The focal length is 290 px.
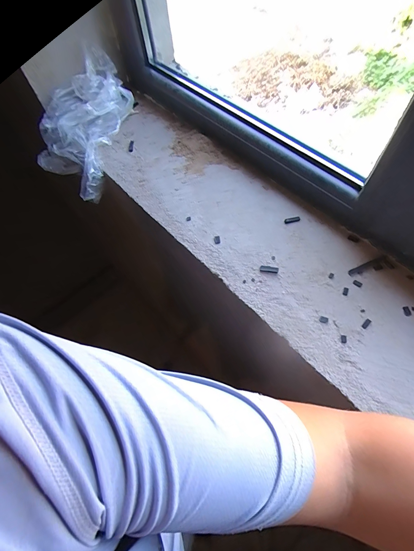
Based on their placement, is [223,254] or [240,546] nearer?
[223,254]

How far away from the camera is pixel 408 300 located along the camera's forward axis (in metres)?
0.457

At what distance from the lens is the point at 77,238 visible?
2.964 ft

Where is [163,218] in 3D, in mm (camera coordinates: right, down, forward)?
(-84, -110, 566)

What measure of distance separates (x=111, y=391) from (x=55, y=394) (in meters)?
0.030

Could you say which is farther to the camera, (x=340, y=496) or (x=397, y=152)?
(x=397, y=152)

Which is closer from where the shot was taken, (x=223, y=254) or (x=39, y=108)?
(x=223, y=254)

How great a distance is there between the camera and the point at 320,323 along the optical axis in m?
0.453

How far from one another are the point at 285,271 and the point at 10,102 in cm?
67.4

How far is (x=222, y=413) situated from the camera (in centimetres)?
20.9

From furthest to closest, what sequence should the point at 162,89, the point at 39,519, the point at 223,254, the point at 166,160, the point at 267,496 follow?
the point at 162,89 > the point at 166,160 > the point at 223,254 > the point at 267,496 > the point at 39,519

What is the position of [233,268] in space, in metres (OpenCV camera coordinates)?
(0.046, -0.012, 0.504)

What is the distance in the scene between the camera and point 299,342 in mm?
438

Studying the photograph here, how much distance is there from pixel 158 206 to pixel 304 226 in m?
0.280

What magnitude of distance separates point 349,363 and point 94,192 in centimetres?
58.5

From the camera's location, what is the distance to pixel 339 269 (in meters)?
0.488

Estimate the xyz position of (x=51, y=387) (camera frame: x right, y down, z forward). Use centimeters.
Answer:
(-7.3, 5.3, 13.7)

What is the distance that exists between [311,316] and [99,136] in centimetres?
55.8

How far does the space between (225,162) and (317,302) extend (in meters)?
0.346

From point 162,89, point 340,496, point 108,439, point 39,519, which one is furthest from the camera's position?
point 162,89

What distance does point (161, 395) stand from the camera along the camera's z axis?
0.182 meters

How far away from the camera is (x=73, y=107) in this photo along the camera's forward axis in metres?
0.649

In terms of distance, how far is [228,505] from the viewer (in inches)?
6.56
